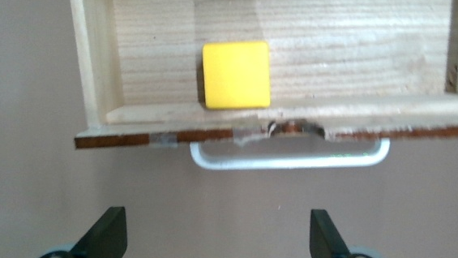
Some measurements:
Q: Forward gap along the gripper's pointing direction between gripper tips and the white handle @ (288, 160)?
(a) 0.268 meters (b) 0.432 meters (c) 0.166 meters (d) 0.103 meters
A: d
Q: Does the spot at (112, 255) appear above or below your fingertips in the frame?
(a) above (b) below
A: b
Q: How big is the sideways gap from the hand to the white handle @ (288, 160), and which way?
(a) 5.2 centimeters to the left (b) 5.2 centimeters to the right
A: b
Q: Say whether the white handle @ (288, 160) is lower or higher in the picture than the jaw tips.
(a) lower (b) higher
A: b
